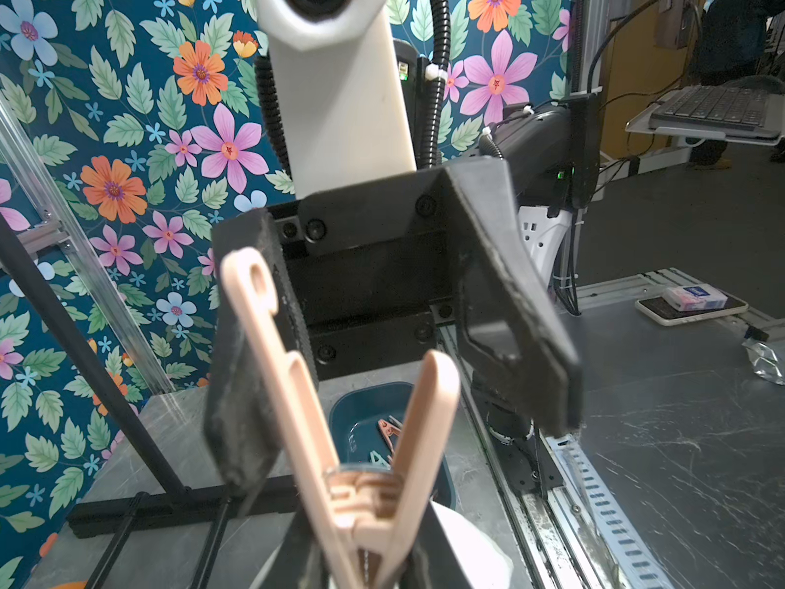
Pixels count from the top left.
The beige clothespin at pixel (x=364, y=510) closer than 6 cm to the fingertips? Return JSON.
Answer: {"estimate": true}
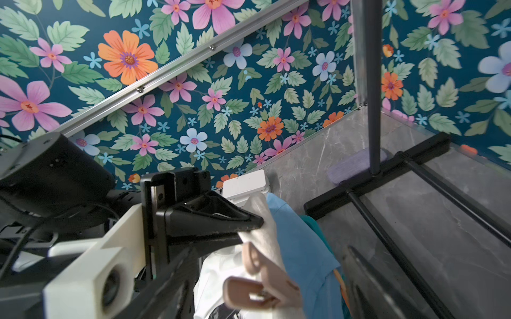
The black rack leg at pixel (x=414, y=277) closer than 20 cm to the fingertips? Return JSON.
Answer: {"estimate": false}
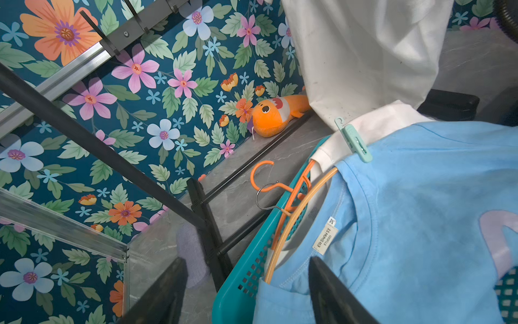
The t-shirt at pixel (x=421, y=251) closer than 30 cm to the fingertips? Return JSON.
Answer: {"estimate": true}
